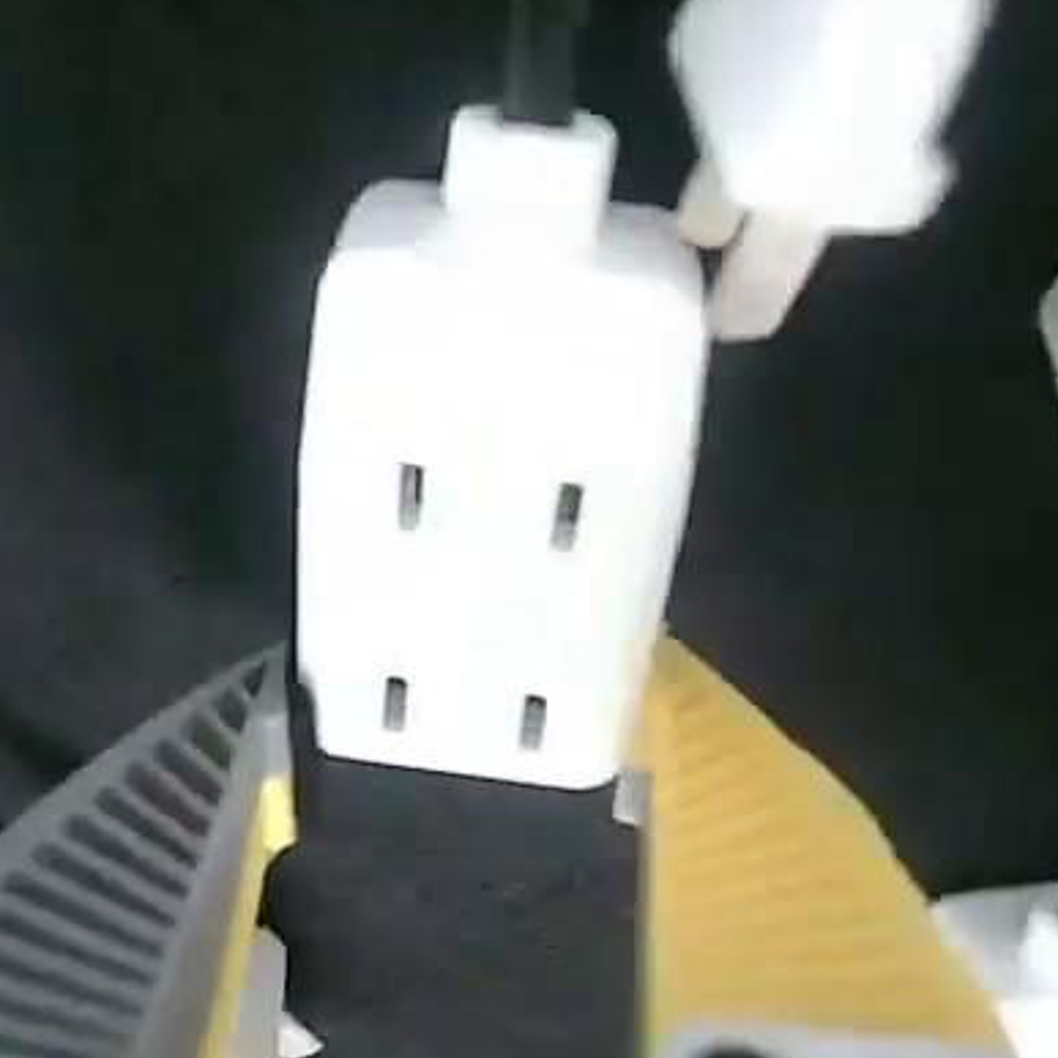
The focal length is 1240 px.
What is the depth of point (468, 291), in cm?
8.6
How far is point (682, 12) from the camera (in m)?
0.10
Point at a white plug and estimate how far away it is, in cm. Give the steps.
Pixel: (509, 323)
Endpoints: (304, 418), (693, 465)
Apparent size = sqrt((693 - 304)**2 + (465 - 418)**2) = 392 px
Physical size ~ 2.9 cm
Distance from the camera = focal length * physical size / apparent size = 1240 * 2.9 / 392 = 9.2 cm
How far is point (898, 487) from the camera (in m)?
0.12
